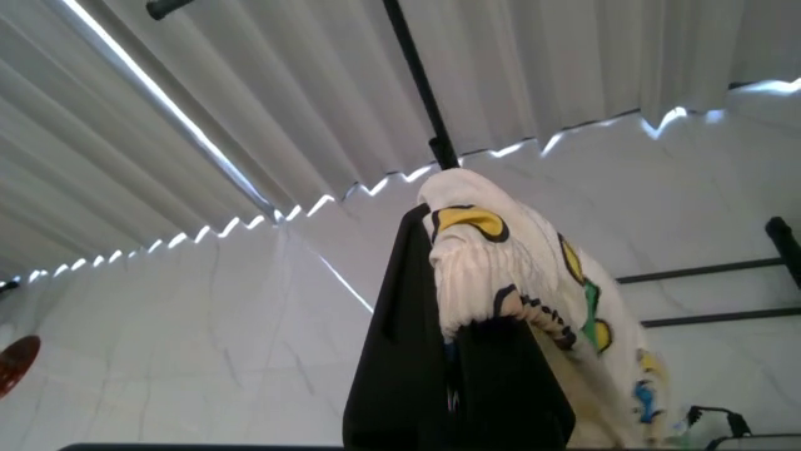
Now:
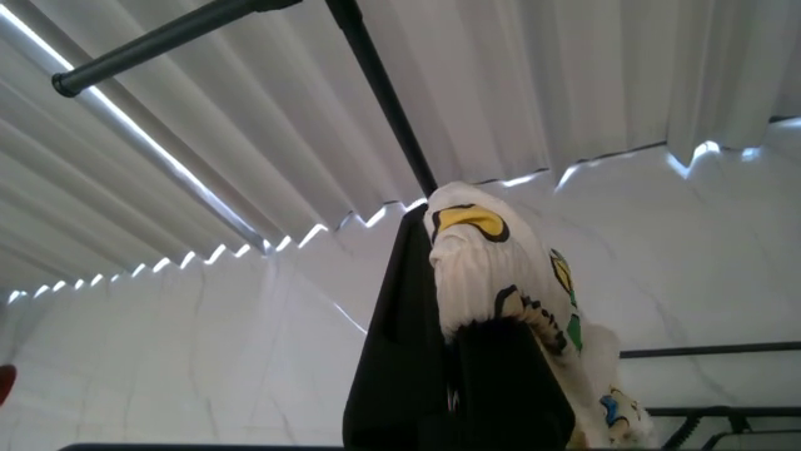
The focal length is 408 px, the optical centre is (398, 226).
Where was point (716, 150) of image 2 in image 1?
[684, 115]
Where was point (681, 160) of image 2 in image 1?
[652, 125]
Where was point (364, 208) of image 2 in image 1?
[368, 178]
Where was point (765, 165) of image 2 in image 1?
[727, 127]
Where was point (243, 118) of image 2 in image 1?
[261, 89]
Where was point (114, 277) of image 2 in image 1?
[131, 253]
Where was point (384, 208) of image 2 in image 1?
[387, 178]
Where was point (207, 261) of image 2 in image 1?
[220, 234]
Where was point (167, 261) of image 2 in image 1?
[183, 235]
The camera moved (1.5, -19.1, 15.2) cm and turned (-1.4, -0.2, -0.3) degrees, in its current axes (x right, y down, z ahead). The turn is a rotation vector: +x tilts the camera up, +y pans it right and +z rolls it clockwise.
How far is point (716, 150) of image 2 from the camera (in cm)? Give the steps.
In image 1: (684, 115)
Lens distortion: small
With the camera's turn undone = (684, 115) rotated by (1.4, 0.2, 0.3) degrees = (689, 105)
Parallax in y = 105 - 150 = -45 px
Pixels from centre = 105 - 226 = -121 px
Depth = (focal length × move down - pixels from centre × move ahead) / parallax = (408 × (-19.1) - (-121) × 15.2) / (-45) = (-7792.8 - (-1839.2)) / (-45) = -5953.6 / (-45) = 132.3 cm
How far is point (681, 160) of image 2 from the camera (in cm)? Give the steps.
In image 1: (652, 125)
Lens distortion: small
With the camera's turn undone = (652, 125) rotated by (1.4, 0.2, 0.3) degrees = (656, 115)
Parallax in y = 115 - 160 = -45 px
Pixels from centre = 115 - 226 = -111 px
Depth = (focal length × move down - pixels from centre × move ahead) / parallax = (408 × (-19.1) - (-111) × 15.2) / (-45) = (-7792.8 - (-1687.2)) / (-45) = -6105.6 / (-45) = 135.7 cm
